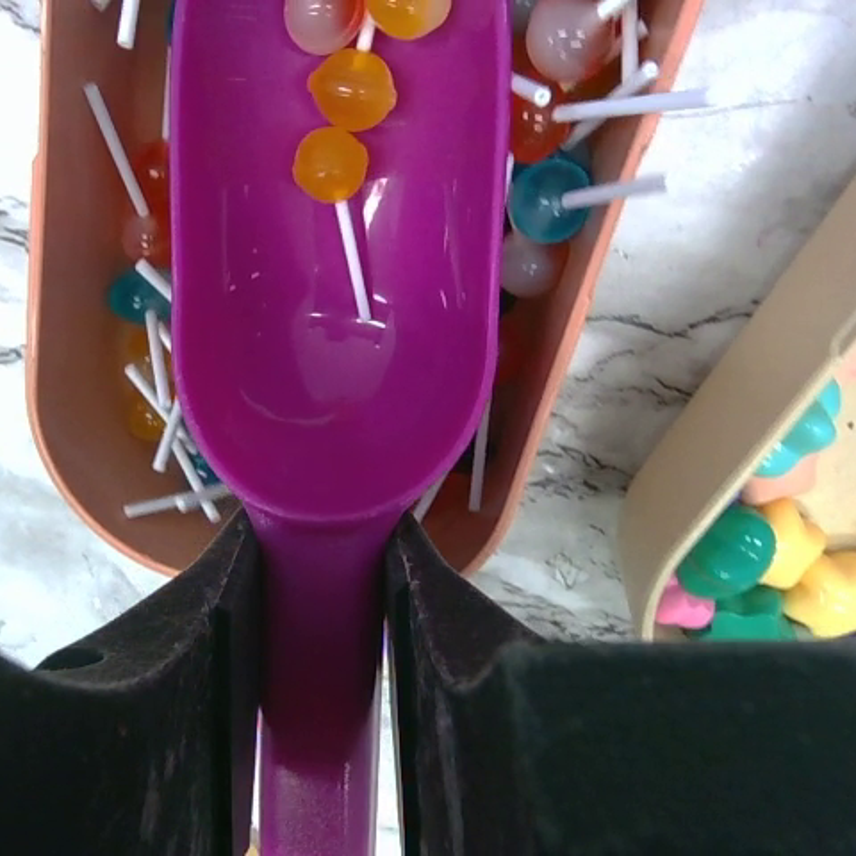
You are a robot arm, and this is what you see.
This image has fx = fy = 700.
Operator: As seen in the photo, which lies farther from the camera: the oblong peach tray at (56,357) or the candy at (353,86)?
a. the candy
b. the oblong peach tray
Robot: b.
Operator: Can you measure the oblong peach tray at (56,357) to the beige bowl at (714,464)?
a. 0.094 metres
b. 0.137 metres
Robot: b.
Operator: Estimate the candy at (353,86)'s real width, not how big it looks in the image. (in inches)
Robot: 0.6 inches
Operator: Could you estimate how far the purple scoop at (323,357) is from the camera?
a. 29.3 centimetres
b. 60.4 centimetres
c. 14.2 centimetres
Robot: c.
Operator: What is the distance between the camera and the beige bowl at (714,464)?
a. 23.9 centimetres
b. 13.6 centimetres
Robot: b.
